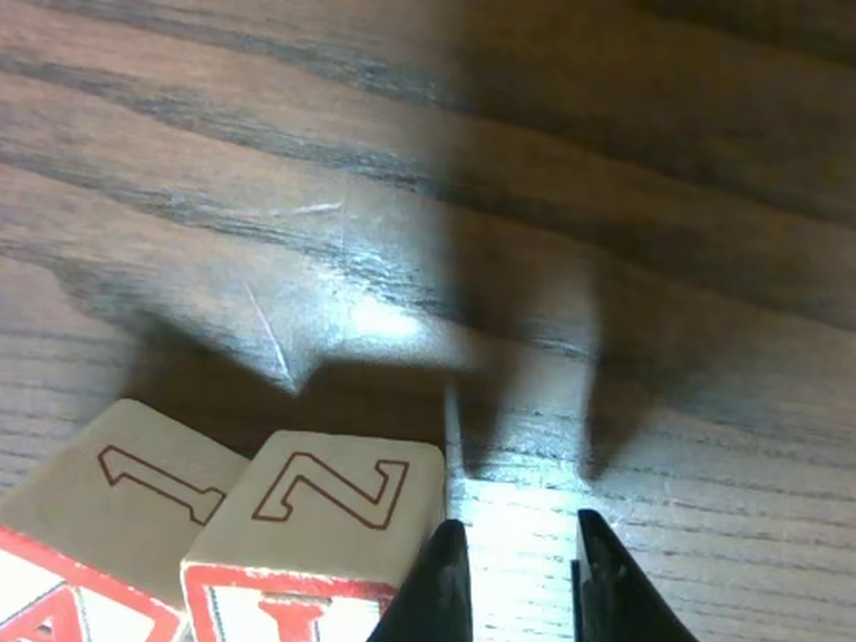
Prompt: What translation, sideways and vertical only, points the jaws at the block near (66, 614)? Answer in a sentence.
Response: Lining up the fingers on the block near (66, 614) means moving them 6.3 centimeters to the left and 0.1 centimeters down.

